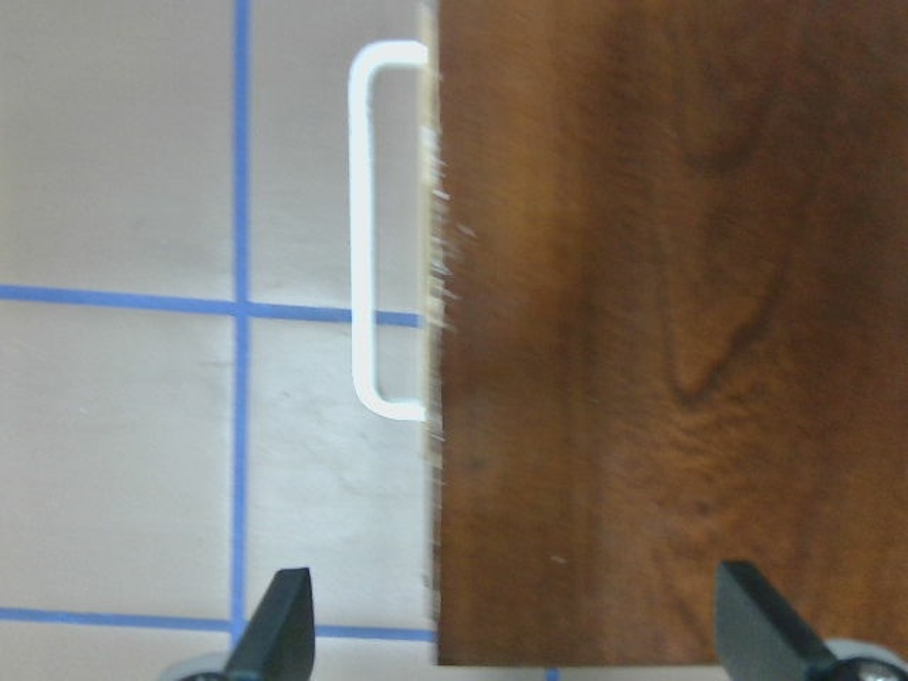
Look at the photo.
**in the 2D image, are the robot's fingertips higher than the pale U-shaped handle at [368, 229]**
No.

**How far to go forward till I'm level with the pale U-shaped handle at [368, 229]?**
30.9 cm.

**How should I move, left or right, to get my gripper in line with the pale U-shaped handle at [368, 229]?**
Left.

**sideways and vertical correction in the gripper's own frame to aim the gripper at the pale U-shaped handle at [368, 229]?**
Left: 7.7 cm, up: 10.2 cm.

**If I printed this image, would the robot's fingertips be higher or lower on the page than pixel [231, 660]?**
Higher.

